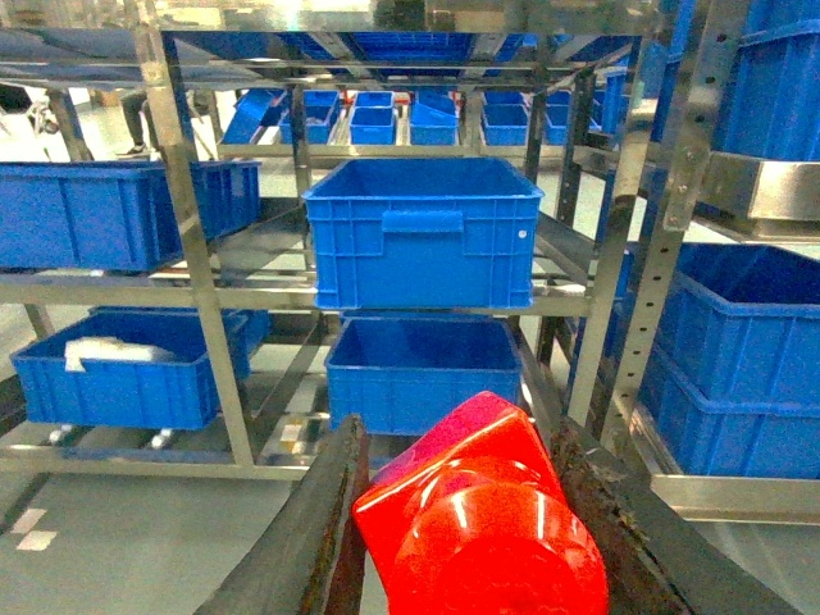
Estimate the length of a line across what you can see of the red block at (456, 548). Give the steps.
Actual span ≈ 3.1 cm
Edge pixels: (385, 586), (561, 493)
Span in pixels = √((561 - 385)² + (586 - 493)²) = 199 px
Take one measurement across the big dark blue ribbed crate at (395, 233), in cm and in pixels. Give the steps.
Actual span ≈ 29.9 cm
Edge pixels: (314, 234), (533, 232)
Span in pixels = √((533 - 314)² + (234 - 232)²) = 219 px
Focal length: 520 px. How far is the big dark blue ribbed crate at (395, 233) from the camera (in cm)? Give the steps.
Depth = focal length × actual span / span in pixels = 520 × 29.9 / 219 = 71.0 cm
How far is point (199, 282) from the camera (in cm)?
84.6
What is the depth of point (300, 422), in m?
1.422
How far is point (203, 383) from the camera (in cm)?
114.1
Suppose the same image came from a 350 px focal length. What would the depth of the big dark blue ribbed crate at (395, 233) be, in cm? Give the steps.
Depth = focal length × actual span / span in pixels = 350 × 29.9 / 219 = 47.8 cm
